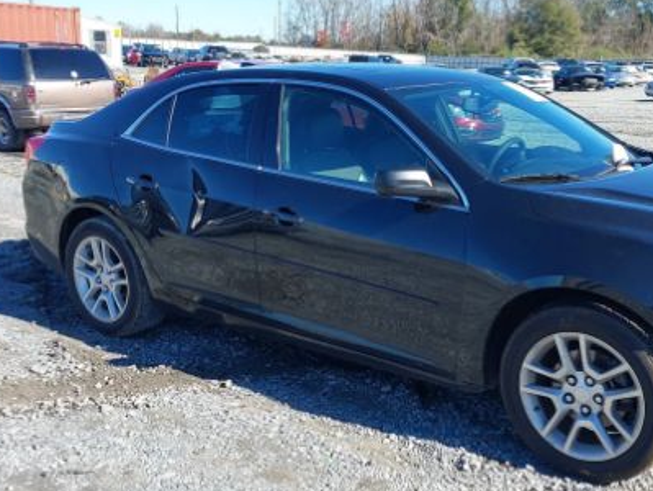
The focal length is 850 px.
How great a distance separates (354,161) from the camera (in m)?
4.12

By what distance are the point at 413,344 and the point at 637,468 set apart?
1.10 metres

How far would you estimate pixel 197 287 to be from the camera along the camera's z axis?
15.7ft

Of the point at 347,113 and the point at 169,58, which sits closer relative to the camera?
the point at 347,113

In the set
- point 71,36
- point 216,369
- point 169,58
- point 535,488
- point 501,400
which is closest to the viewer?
point 535,488

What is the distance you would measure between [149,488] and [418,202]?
5.43ft

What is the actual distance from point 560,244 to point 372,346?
1.08m

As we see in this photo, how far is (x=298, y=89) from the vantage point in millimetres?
4423

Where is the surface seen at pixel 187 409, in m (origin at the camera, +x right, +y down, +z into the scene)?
(-0.68, 0.81, 4.31)

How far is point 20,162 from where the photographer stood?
42.1ft

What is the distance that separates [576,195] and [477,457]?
1223 mm

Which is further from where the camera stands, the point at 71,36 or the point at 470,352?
the point at 71,36

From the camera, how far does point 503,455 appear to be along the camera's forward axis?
3.73 metres

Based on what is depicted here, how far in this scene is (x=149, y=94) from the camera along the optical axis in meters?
5.22

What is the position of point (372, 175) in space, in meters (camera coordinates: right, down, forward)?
(0.22, -0.33, 4.03)

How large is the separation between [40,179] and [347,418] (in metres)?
2.81

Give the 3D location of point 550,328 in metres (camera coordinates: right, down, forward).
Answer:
(0.91, 0.34, 3.42)

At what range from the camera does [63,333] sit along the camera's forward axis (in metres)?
5.48

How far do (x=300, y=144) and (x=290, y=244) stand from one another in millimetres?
514

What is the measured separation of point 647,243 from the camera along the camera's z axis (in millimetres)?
3260

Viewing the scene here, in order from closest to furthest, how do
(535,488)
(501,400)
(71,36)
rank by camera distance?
(535,488), (501,400), (71,36)

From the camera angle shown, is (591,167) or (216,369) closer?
(591,167)

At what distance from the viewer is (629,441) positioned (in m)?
3.34
